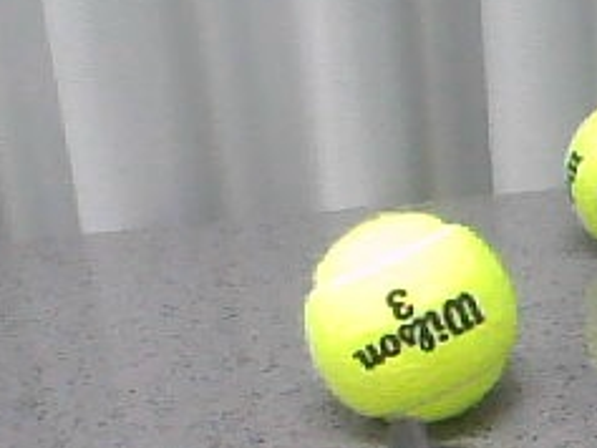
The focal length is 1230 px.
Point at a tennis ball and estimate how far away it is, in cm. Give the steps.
Position in the image: (411, 310)
Edge pixels: (306, 315), (515, 315)
Size in pixels = 515 - 306 = 209 px
Actual size ~ 6.6 cm
Distance = focal length * actual size / size in pixels = 1230 * 6.6 / 209 = 38.8 cm
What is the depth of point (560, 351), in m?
0.449
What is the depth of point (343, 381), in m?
0.383
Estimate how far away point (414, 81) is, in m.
0.677
